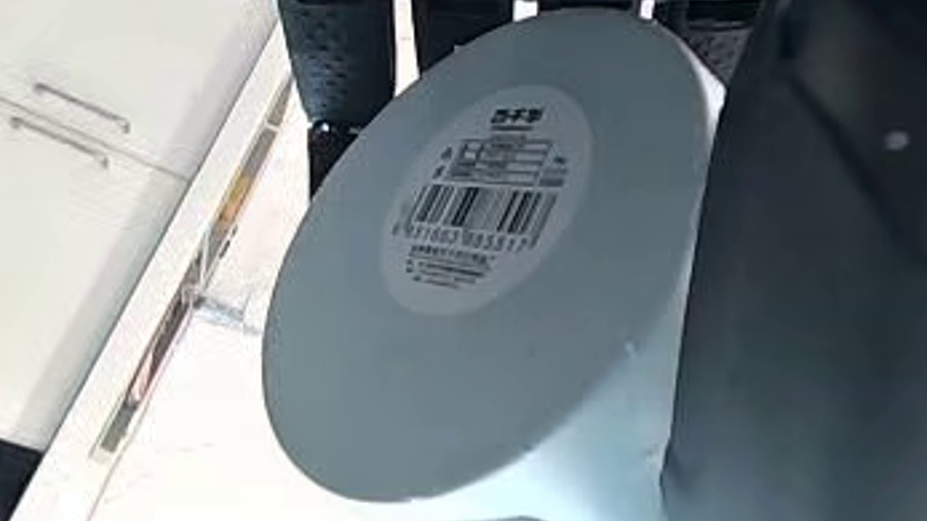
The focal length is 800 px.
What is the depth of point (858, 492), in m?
0.050
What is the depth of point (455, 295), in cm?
9.6
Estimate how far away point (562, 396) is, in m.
0.080
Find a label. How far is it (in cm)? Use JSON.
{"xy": [492, 188], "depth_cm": 10.2}
